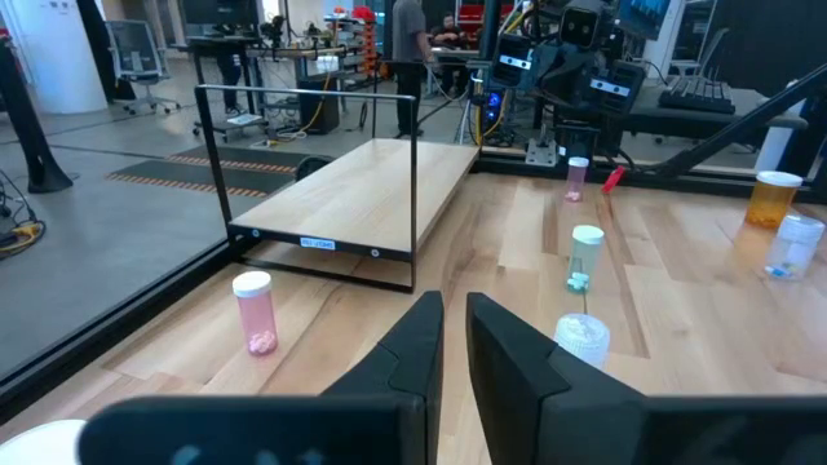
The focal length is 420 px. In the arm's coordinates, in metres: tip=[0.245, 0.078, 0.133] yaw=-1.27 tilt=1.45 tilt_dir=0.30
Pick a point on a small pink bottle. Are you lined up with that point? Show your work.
Small pink bottle: at (251, 283)
Spot straight below the gripper: below the picture
Offset right in the picture ~ -0.134 m
Offset up in the picture ~ 0.175 m
Picture right, in the arm's axes = (cos(yaw), sin(yaw)) = (cos(-1.27), sin(-1.27)) = (0.296, -0.955)
Picture up, in the arm's axes = (-sin(yaw), cos(yaw)) = (0.955, 0.296)
Move = offset right * picture right + offset up * picture up = -0.134 * (0.296, -0.955) + 0.175 * (0.955, 0.296) = (0.127, 0.180) m
New position = tip + move = (0.245, 0.078) + (0.127, 0.180) = (0.372, 0.258) m
Distance to move = sqrt(0.127**2 + 0.180**2) = 0.220 m
Lined up (within 0.02 m)? 0.220 >= 0.02, so no
